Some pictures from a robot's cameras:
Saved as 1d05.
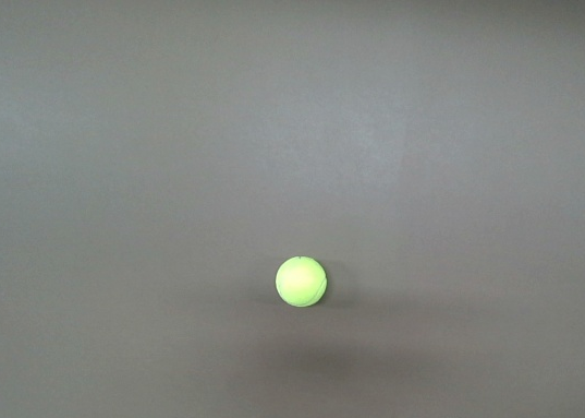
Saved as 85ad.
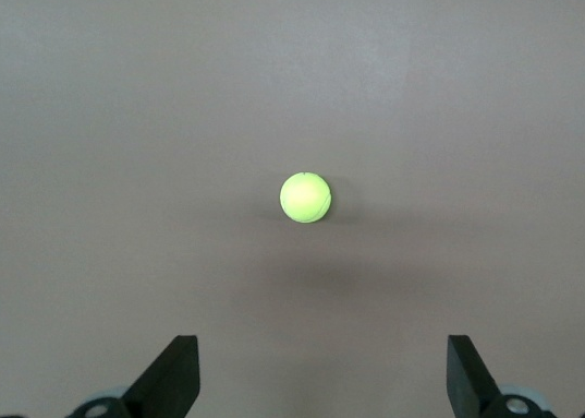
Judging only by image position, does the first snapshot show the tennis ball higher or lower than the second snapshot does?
Lower
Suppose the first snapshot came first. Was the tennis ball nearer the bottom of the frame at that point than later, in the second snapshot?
Yes
